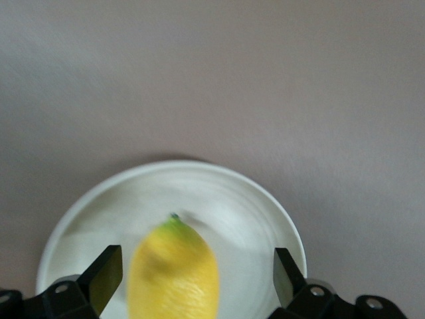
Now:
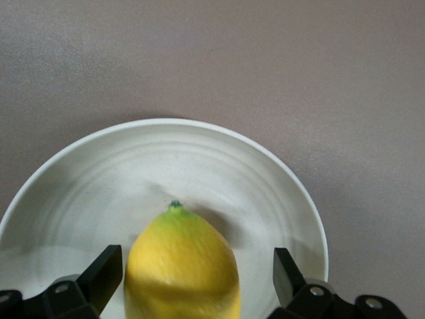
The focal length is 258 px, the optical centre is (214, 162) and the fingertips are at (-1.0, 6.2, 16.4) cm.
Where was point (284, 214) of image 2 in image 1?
[268, 227]
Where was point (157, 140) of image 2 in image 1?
[167, 177]
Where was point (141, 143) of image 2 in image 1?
[153, 179]
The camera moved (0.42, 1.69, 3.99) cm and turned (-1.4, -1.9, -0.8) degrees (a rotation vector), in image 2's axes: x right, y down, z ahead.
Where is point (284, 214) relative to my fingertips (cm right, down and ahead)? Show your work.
In image 1: (268, 227)
Lens distortion: small, but the point shifts too little to triangulate reliably
Depth by eye ≈ 16.5 cm
Right of the camera = (x − centre x) × depth ÷ focal length = (284 − 214) × 16.5 ÷ 258 = 4.5 cm
Down from the camera = (y − centre y) × depth ÷ focal length = (214 − 162) × 16.5 ÷ 258 = 3.3 cm
From the fingertips = (right, down, depth) − fingertips = (4.5, 3.3, 16.5) − (-1.0, 6.2, 16.4) = (5.5, -2.9, 0.1) cm
Between the fingers? no
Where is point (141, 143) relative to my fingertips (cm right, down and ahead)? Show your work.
In image 1: (153, 179)
Lens distortion: small
Corrected for the turn = (153, 179) rotated by (1.4, 1.9, 0.8) degrees = (162, 172)
Parallax in y = 172 − 143 = 29 px
Pixels from centre = 172 − 162 = 10 px
Depth = (focal length × move down − pixels from centre × move ahead) ÷ parallax = (258 × 1.69 − 10 × 3.99) ÷ 29 = (436.02 − 39.9) ÷ 29 = 396.12 ÷ 29 = 13.7 cm
Right of the camera = (x − centre x) × depth ÷ focal length = (141 − 214) × 13.7 ÷ 258 = -3.9 cm
Down from the camera = (y − centre y) × depth ÷ focal length = (143 − 162) × 13.7 ÷ 258 = -1.0 cm
From the fingertips = (right, down, depth) − fingertips = (-3.9, -1.0, 13.7) − (-1.0, 6.2, 16.4) = (-2.9, -7.2, -2.7) cm
Between the fingers? no
